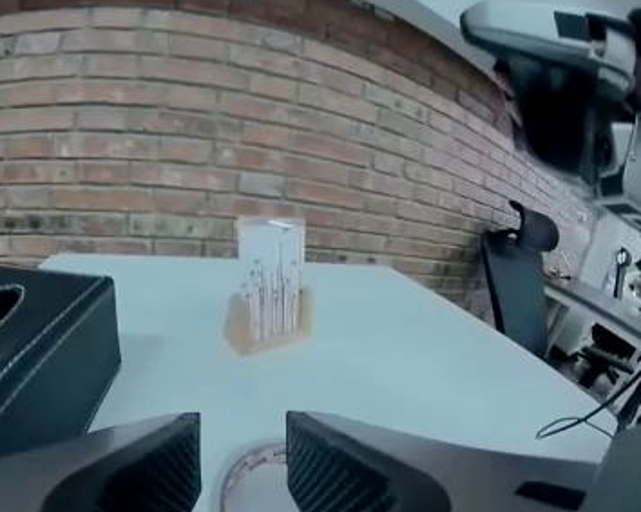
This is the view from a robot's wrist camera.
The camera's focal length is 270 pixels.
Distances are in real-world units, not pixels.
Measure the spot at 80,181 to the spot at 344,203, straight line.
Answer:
26.9 inches.
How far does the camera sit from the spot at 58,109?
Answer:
15.4 inches.
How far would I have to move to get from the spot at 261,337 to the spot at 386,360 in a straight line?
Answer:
6.2 inches.
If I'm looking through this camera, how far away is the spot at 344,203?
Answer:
31.2 inches.
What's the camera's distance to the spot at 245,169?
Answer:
25.1 inches.
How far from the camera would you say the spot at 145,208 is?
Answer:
21.6 inches.
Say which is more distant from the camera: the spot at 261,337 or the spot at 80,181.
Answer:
The spot at 80,181.
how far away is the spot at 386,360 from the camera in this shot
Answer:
13.0 inches.
